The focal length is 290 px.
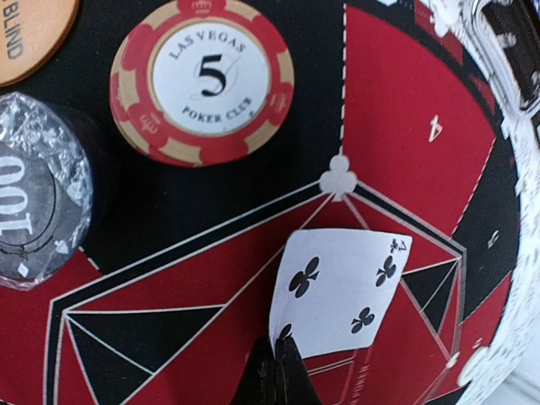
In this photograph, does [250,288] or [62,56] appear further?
[250,288]

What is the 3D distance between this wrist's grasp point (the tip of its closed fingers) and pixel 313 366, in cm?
4.1

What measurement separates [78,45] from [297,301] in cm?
11.3

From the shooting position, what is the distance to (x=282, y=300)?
9.8 cm

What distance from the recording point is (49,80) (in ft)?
0.206

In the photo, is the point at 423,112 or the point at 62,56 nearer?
the point at 62,56

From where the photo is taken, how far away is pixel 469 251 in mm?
154

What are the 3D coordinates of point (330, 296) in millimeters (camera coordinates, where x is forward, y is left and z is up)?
(106, -23, -37)

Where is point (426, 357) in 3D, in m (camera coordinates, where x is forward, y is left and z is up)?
(0.161, -0.109, -0.110)

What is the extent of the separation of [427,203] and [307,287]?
75 millimetres

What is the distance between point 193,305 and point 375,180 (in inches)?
3.32

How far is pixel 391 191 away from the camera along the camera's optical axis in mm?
117

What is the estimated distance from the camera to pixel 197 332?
0.096m

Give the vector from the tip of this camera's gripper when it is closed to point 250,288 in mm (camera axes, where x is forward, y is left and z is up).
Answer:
(7, 9, 21)

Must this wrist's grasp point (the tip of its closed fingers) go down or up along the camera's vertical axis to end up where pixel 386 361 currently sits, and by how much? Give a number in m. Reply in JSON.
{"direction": "down", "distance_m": 0.042}

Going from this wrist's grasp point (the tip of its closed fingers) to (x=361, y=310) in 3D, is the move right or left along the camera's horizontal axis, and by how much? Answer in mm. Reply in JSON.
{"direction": "right", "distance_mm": 39}

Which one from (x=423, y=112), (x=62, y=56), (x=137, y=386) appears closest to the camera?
(x=62, y=56)

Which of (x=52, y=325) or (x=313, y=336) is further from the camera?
(x=313, y=336)

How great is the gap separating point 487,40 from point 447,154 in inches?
3.95

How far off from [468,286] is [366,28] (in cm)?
17.6

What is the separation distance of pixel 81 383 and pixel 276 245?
9.8 cm

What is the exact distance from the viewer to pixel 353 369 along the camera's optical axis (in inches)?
5.17

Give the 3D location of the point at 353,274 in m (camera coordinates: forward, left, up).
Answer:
(0.109, -0.033, -0.030)

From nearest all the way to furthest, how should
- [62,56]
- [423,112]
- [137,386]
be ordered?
[62,56], [137,386], [423,112]

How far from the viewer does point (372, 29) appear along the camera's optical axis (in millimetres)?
100

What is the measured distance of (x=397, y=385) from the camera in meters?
0.155

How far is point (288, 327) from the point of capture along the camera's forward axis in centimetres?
10.2
